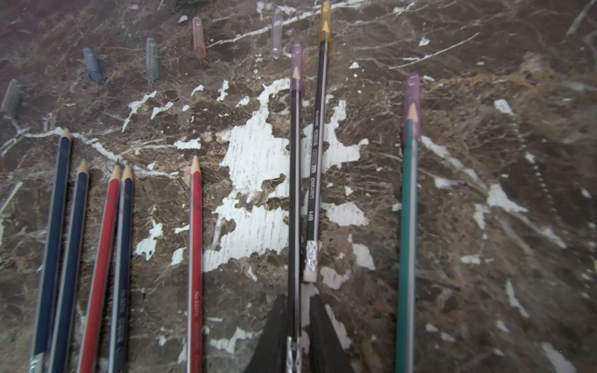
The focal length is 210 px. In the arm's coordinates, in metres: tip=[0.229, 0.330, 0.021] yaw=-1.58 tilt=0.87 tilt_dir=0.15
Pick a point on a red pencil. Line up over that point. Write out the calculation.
Red pencil: pixel (88, 354)
Spot straight below the gripper: (301, 304)
Gap right in the picture ≈ -0.117 m
Gap up in the picture ≈ -0.025 m
Picture right, in the arm's axes = (cos(yaw), sin(yaw)) = (cos(-1.58), sin(-1.58)) = (-0.009, -1.000)
Picture up, in the arm's axes = (-sin(yaw), cos(yaw)) = (1.000, -0.009)
Move = gap right × picture right + gap up × picture up = -0.117 × (-0.009, -1.000) + (-0.025) × (1.000, -0.009) = (-0.024, 0.117) m
Target = tip + move = (0.229, 0.330) + (-0.024, 0.117) = (0.205, 0.447) m
Length of the move = √((-0.024)² + 0.117²) = 0.119 m
Lined up before the move (within 0.02 m)? 0.119 ≥ 0.02, so no
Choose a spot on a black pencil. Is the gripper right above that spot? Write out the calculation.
Black pencil: pixel (63, 321)
Spot straight below the gripper: (301, 304)
Gap right in the picture ≈ -0.141 m
Gap up in the picture ≈ -0.011 m
Picture right, in the arm's axes = (cos(yaw), sin(yaw)) = (cos(-1.58), sin(-1.58)) = (-0.009, -1.000)
Picture up, in the arm's axes = (-sin(yaw), cos(yaw)) = (1.000, -0.009)
Move = gap right × picture right + gap up × picture up = -0.141 × (-0.009, -1.000) + (-0.011) × (1.000, -0.009) = (-0.010, 0.141) m
Target = tip + move = (0.229, 0.330) + (-0.010, 0.141) = (0.219, 0.471) m
Length of the move = √((-0.010)² + 0.141²) = 0.141 m
Lined up (within 0.02 m)? 0.141 ≥ 0.02, so no
